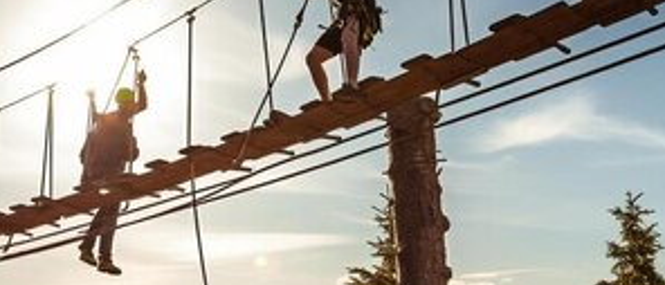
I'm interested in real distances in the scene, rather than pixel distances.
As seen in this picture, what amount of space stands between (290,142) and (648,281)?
1103cm

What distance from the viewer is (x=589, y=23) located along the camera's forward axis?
220 inches

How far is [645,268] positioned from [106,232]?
37.3 feet

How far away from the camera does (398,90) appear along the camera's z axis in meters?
6.25

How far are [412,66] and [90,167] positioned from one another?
4885mm

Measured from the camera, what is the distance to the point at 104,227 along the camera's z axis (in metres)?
8.30

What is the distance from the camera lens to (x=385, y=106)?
6.43m

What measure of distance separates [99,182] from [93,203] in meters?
0.60

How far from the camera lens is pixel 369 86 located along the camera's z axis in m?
6.20

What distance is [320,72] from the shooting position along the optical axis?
720cm

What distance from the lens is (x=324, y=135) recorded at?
678cm

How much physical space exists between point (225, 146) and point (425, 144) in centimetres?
209

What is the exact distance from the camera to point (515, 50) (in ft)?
18.9

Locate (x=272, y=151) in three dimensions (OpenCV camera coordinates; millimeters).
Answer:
(-623, 95, 7099)

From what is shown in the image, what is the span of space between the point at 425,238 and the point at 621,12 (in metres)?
2.12

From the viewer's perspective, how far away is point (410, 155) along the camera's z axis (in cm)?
591

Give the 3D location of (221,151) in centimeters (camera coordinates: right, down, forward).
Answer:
(-115, 9, 709)

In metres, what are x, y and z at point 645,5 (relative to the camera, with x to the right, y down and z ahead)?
(2.10, -0.93, 5.40)
